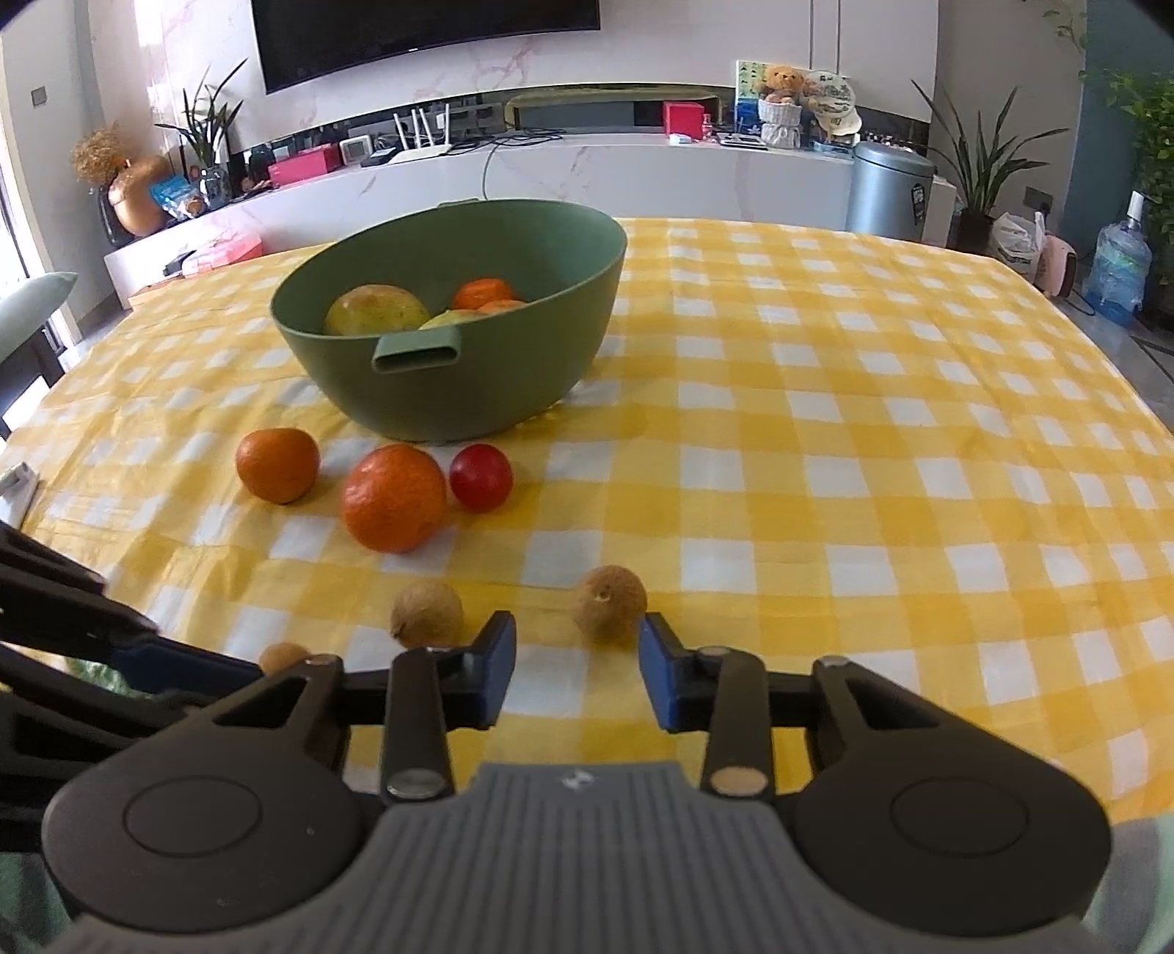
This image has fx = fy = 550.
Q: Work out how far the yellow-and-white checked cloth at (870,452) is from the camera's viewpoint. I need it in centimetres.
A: 25.7 centimetres.
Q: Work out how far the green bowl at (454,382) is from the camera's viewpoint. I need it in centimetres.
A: 22.4 centimetres.
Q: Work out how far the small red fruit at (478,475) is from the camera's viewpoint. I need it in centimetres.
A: 23.1 centimetres.
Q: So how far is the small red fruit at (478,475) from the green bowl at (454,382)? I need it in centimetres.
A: 4.0 centimetres.
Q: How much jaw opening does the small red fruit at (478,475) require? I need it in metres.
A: 0.029 metres.
